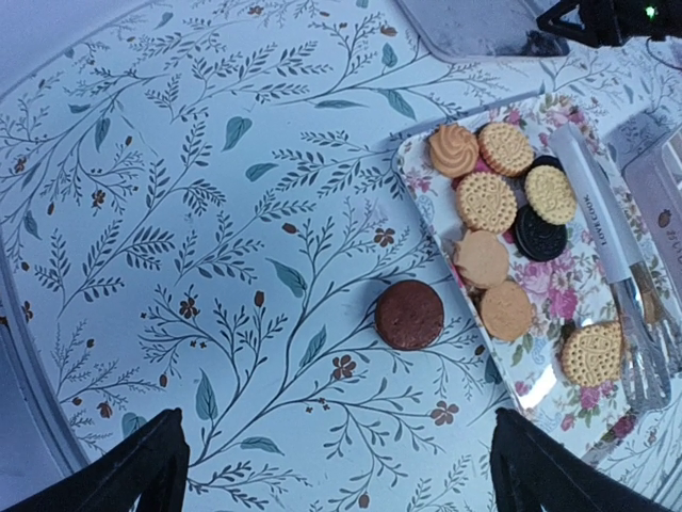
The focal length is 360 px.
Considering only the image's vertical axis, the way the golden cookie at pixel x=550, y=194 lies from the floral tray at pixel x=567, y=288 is up.
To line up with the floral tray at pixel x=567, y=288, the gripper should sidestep right.
